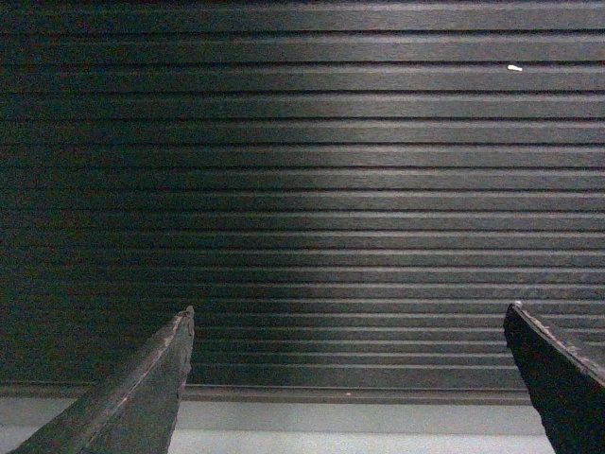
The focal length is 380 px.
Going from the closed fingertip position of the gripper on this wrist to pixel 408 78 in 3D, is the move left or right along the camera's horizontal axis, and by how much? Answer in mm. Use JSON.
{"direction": "right", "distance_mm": 73}

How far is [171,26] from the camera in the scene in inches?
11.88

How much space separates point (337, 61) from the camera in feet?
1.033

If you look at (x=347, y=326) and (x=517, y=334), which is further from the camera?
(x=347, y=326)

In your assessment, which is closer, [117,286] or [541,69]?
[541,69]

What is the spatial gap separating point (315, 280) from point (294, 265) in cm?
3.0

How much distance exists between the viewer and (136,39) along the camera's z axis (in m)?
0.306

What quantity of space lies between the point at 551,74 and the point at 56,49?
41.1 cm

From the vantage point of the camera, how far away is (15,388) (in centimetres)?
50.2

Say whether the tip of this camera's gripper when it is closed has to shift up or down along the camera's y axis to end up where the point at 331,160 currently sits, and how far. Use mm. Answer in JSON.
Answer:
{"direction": "up", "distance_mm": 92}

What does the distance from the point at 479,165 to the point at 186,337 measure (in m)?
0.331

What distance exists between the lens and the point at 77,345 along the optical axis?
0.467m

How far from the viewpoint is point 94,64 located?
31.5 cm

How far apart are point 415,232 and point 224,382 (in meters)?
0.317

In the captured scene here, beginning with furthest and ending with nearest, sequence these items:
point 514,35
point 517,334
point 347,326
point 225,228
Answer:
1. point 347,326
2. point 225,228
3. point 514,35
4. point 517,334

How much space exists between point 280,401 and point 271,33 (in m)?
0.446

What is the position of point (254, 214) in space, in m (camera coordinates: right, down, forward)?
(-0.055, -0.021, 0.379)

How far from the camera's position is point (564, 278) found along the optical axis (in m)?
0.413

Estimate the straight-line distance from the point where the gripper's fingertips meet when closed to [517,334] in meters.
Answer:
0.042

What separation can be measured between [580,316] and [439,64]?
33.2 cm

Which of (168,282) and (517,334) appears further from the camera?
(168,282)

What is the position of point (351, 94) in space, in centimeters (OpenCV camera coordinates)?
(3.5, -12.1, 32.6)

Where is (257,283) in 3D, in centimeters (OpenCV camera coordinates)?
(-5.9, 5.4, 42.4)

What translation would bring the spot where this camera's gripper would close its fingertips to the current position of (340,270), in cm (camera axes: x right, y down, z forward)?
(2.4, 1.6, 31.2)

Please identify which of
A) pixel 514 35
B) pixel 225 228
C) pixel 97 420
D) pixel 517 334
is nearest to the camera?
pixel 97 420

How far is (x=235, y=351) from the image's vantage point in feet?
1.565

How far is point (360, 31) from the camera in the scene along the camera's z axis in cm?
30.4
